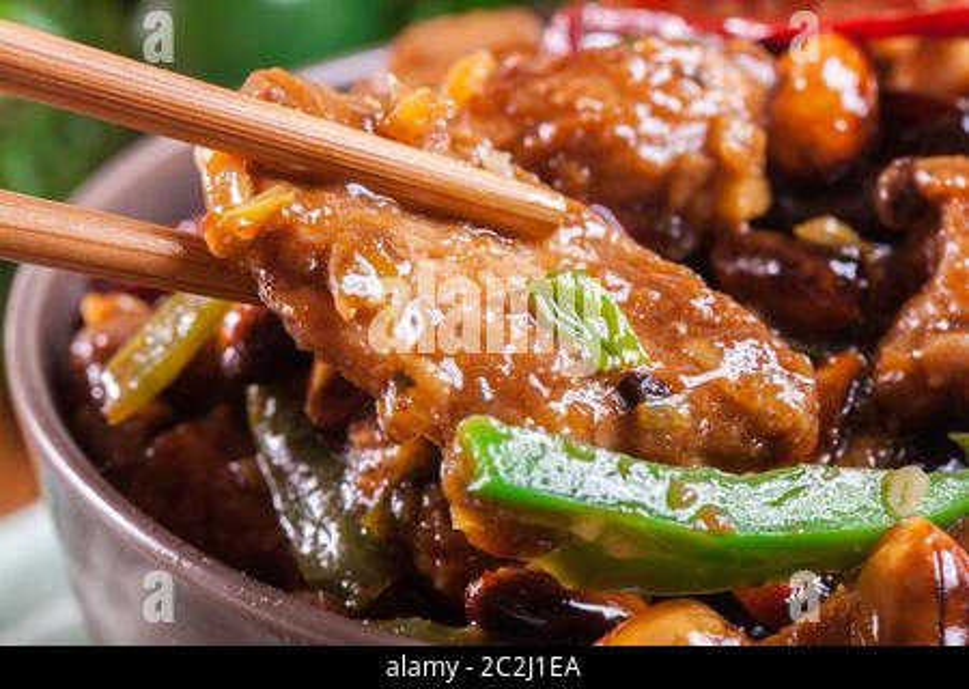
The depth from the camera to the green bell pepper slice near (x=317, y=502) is 22.3 cm.
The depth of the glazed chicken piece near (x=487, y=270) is 19.7 cm.
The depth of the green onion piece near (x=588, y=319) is 19.6 cm.
